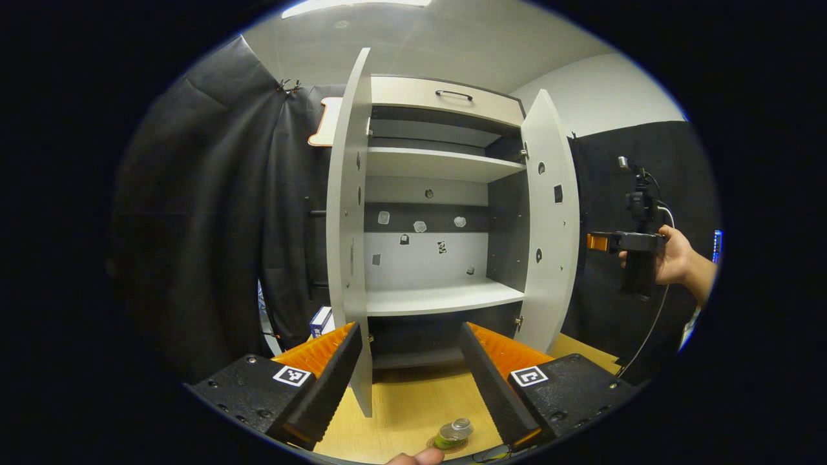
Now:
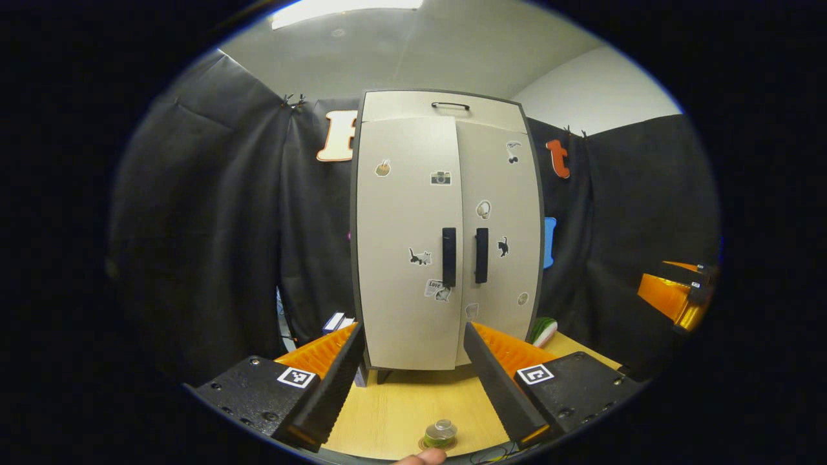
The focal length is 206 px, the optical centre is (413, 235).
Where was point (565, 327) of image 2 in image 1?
hidden
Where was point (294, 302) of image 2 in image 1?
[277, 296]
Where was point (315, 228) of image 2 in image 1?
[301, 216]
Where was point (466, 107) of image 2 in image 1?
[469, 97]
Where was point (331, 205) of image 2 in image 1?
[319, 192]
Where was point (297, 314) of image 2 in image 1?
[280, 308]
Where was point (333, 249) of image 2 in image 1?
[319, 239]
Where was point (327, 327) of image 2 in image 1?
[314, 322]
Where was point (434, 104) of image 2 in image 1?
[438, 92]
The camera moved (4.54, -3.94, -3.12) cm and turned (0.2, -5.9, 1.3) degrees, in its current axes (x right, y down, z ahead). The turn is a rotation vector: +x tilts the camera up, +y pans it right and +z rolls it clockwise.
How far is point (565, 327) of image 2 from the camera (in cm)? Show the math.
In image 1: hidden, so can't triangulate
Depth ≈ 83.5 cm
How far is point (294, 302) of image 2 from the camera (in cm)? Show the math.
In image 1: (277, 296)
Lens distortion: too large to triangulate
Depth ≈ 73.9 cm
